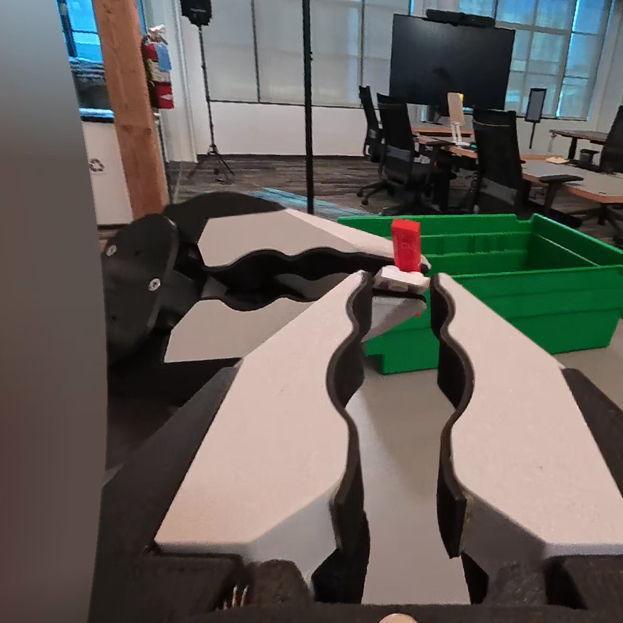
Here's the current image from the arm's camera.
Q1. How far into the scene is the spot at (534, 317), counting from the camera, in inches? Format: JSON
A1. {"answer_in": 16.9}

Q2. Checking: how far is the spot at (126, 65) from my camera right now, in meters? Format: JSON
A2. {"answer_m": 2.574}

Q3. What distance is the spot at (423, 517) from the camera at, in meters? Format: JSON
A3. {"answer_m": 0.289}

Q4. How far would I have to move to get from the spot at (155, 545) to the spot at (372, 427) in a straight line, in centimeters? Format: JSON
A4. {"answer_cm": 31.7}

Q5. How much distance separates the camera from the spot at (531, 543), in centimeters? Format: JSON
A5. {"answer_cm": 5.9}

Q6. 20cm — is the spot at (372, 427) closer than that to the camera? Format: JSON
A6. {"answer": false}

